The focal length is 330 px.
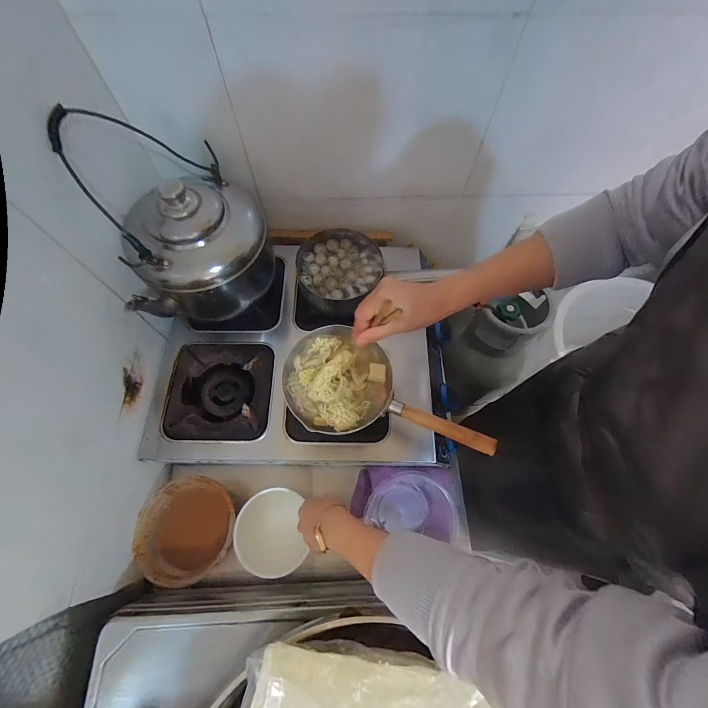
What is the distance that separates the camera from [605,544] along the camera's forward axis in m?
0.356

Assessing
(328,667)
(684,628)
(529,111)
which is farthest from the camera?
(529,111)

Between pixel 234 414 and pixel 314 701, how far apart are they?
0.411m

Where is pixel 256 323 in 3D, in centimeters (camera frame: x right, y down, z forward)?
(-19.4, -6.1, 65.2)

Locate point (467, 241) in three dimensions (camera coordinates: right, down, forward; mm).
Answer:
(285, -282, 822)

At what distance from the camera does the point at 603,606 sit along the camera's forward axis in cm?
20.0

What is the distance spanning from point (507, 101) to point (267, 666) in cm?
85.7

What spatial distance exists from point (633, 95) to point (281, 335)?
78.1 cm

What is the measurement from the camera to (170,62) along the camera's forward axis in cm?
48.9

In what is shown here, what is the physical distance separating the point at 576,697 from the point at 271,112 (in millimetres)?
717

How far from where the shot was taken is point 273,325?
2.148 ft

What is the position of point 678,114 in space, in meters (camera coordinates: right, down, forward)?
(0.610, -0.449, 0.614)

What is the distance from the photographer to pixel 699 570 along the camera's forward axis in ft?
0.589

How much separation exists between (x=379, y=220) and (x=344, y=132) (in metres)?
0.230

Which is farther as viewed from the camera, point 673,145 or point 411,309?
point 673,145

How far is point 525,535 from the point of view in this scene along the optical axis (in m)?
0.513

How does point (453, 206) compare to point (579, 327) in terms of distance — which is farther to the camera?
point (579, 327)

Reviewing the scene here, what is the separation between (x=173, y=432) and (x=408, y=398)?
43.0 centimetres

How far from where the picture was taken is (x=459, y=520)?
61.4 centimetres

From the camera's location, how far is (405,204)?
28.59 inches

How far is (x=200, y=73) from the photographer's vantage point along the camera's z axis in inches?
19.53

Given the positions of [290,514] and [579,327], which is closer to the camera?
[290,514]

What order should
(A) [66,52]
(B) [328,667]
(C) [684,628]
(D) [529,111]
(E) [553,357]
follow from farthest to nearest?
(E) [553,357] > (D) [529,111] > (A) [66,52] > (B) [328,667] > (C) [684,628]
